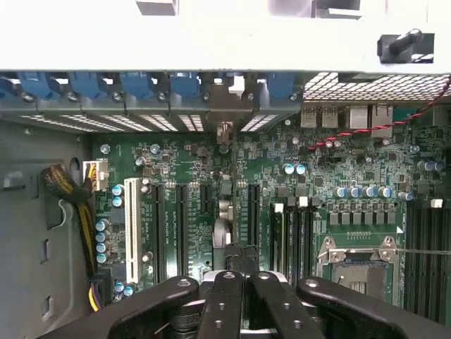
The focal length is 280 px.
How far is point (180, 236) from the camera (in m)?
0.237
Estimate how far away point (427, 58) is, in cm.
9.2
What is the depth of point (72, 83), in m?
0.113
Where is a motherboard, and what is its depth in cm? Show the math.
Position in the image: (335, 211)
Edges: (95, 203), (446, 223)
Apparent size = √((446 − 95)² + (223 − 203)²) = 352 px
Physical size ≈ 30.9 cm
Distance from the camera = focal length × physical size / apparent size = 280 × 30.9 / 352 = 24.6 cm
